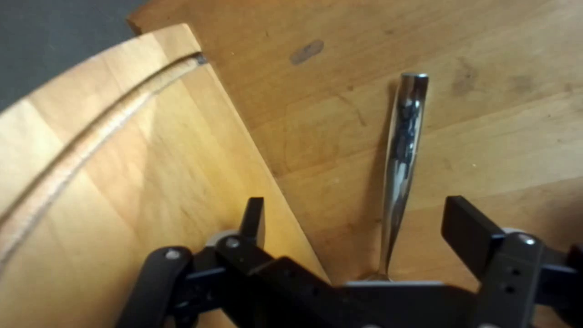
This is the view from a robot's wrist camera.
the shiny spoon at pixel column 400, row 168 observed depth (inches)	7.5
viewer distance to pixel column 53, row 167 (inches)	4.3
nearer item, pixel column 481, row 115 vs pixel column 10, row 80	pixel column 481, row 115
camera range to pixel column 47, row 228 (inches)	4.0
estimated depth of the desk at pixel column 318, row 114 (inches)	7.7
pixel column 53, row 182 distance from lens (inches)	4.2
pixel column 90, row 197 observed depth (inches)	4.6
